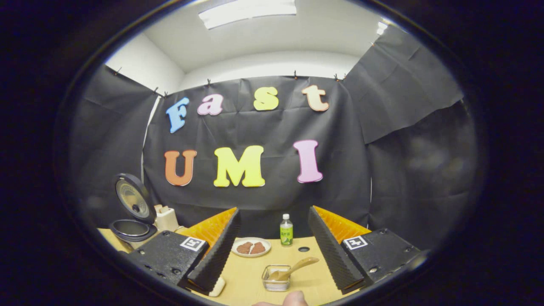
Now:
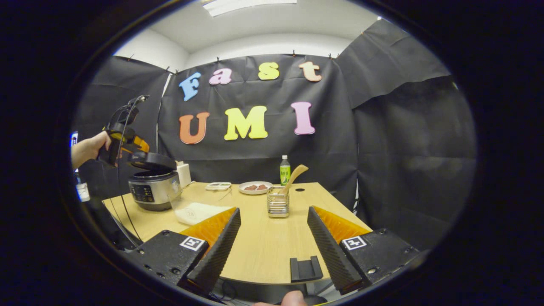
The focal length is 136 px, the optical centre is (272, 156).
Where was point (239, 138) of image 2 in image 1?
[231, 185]
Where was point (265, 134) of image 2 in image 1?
[262, 182]
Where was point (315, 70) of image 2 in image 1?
[321, 96]
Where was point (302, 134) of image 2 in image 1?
[307, 181]
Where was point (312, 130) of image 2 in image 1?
[319, 176]
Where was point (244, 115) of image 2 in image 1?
[237, 157]
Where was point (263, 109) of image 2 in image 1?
[260, 149]
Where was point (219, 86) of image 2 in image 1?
[209, 117]
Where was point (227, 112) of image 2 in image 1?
[216, 152]
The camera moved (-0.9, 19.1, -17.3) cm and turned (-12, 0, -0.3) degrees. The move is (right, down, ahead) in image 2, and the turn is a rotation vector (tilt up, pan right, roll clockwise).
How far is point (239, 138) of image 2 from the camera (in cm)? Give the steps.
Match in image 1: (231, 185)
Lens distortion: too large to triangulate
Depth ≈ 103.5 cm
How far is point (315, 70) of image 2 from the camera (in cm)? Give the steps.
Match in image 1: (321, 96)
Lens distortion: too large to triangulate
Depth ≈ 101.5 cm
